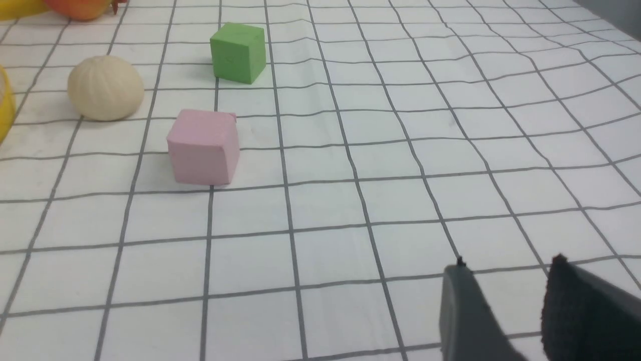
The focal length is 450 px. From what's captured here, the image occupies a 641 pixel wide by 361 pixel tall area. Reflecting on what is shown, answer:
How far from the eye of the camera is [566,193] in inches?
12.16

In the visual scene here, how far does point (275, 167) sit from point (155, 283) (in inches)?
4.35

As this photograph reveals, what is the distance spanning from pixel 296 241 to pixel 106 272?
0.341 feet

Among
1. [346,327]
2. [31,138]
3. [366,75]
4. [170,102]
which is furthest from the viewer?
[366,75]

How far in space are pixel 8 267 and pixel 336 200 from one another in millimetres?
187

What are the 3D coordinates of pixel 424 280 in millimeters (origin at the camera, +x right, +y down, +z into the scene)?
(52, 50, 251)

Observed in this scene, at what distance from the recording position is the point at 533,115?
1.241 feet

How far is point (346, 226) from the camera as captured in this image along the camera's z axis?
0.277m

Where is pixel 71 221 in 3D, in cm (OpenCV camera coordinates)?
(-15.4, 2.0, 27.3)

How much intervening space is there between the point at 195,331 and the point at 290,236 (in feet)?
0.246

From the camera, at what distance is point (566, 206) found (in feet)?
0.985

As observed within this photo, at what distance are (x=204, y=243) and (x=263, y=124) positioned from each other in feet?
0.395

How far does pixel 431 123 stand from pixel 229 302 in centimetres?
21.4

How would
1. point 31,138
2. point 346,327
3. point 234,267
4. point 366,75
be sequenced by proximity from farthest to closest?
1. point 366,75
2. point 31,138
3. point 234,267
4. point 346,327

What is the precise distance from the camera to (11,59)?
40.6 centimetres

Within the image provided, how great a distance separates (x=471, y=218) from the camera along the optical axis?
0.286 meters

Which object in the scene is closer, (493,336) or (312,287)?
(493,336)

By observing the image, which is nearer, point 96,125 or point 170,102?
point 96,125

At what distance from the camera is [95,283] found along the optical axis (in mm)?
242

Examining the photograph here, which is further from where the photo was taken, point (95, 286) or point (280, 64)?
point (280, 64)

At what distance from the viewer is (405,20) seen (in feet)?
1.643

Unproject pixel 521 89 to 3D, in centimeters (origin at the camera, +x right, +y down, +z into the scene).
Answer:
(17.2, -8.9, 41.0)

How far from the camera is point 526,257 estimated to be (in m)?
0.265
